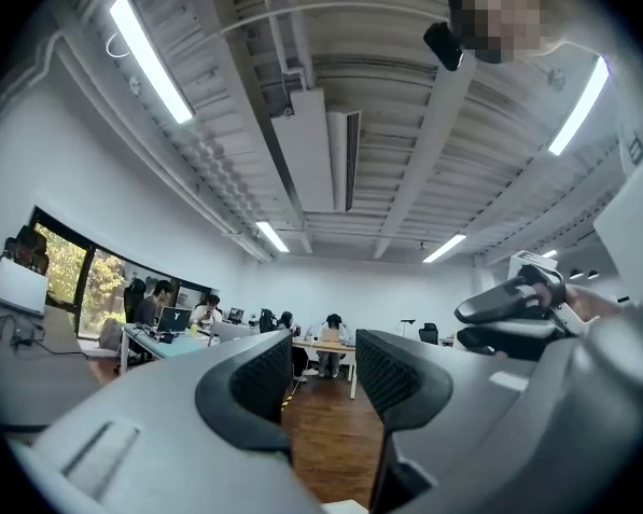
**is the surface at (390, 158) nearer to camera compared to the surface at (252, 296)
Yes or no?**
Yes.

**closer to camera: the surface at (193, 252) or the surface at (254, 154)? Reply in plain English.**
The closer one is the surface at (254, 154).

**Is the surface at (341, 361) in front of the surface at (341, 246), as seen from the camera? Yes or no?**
Yes.

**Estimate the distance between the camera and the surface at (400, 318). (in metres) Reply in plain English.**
It's roughly 3.3 metres from the lens.

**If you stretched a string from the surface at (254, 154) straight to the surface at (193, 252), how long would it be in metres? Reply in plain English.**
It comes to 2.1 metres.

